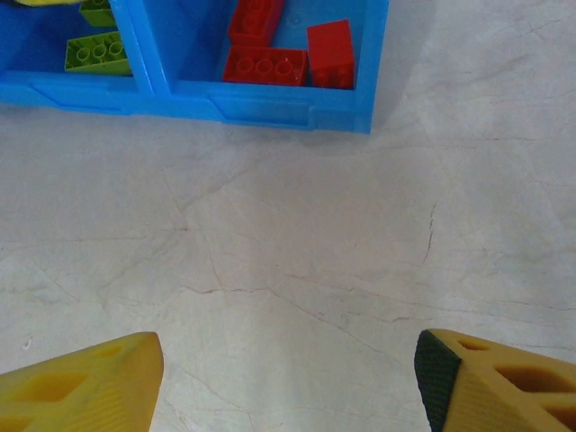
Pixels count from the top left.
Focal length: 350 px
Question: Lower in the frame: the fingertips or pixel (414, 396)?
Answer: Pixel (414, 396)

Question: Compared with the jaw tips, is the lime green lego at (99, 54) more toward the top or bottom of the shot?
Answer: Top

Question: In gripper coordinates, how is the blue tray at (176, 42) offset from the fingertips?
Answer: 7.7 cm left; 7.3 cm up; 20.6 cm forward

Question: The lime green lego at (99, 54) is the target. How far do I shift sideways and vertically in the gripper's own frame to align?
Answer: 17.1 cm left; 6.5 cm up

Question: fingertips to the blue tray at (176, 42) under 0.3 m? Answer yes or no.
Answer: Yes

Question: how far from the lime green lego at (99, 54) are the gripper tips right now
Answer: 33.7 cm

